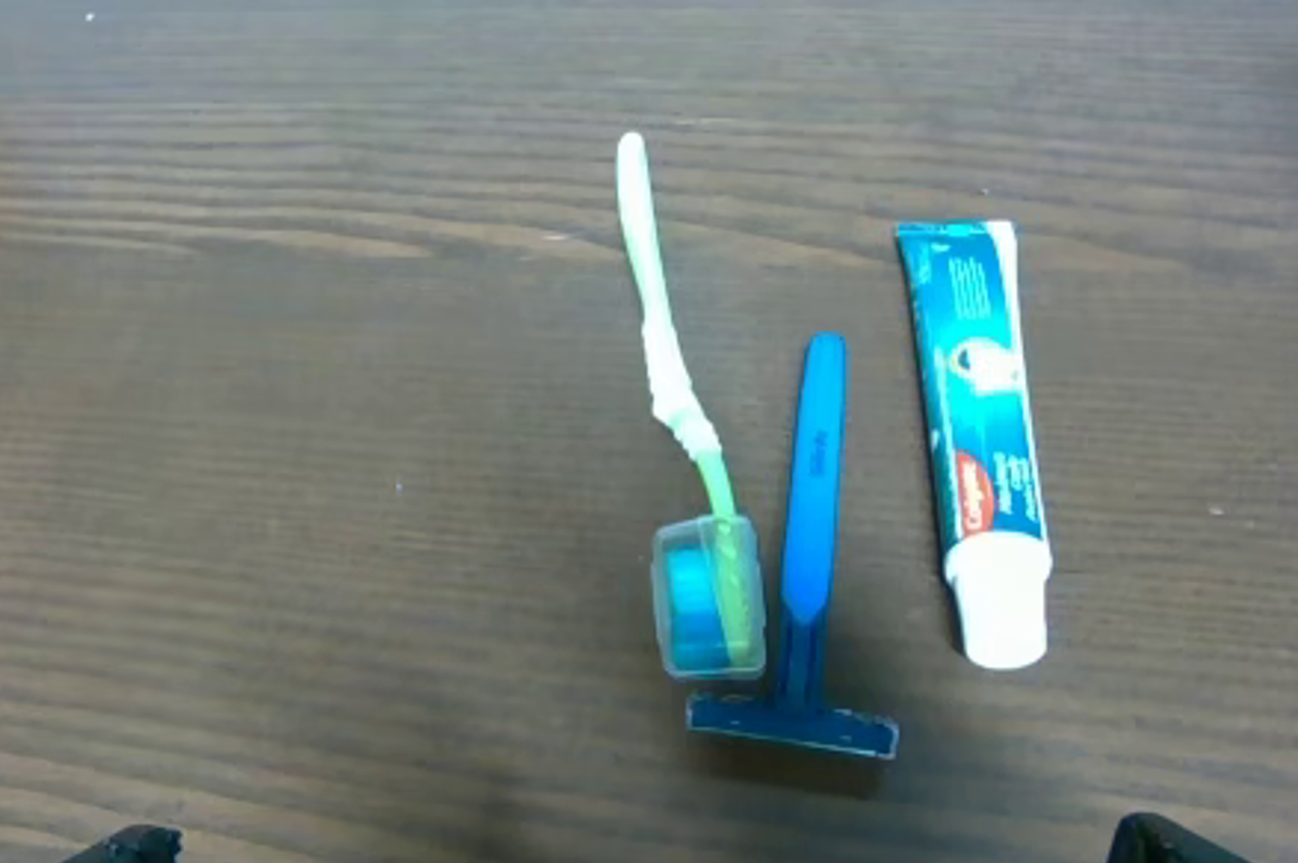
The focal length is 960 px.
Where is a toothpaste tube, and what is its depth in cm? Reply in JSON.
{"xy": [959, 252], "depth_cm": 25.5}
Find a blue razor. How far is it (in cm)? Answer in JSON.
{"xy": [796, 722], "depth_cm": 19.5}
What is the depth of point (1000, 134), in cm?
30.7
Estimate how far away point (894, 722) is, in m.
0.202
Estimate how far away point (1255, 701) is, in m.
0.200
